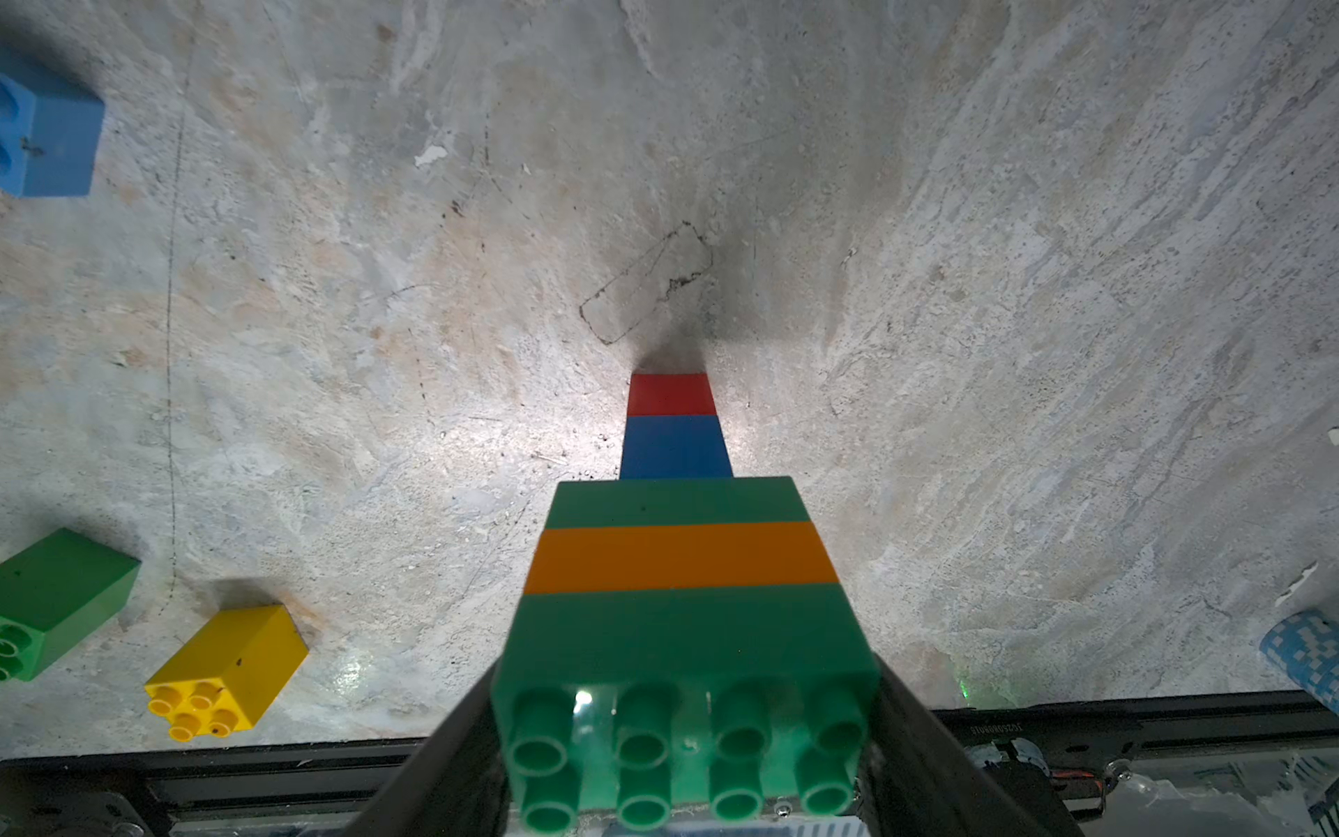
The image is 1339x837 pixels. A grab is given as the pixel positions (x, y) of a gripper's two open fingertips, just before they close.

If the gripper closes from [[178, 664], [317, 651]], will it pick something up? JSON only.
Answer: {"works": true}

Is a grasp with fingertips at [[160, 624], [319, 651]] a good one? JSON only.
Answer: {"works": true}

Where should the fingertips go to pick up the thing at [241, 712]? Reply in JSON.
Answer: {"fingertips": [[207, 610], [292, 689]]}

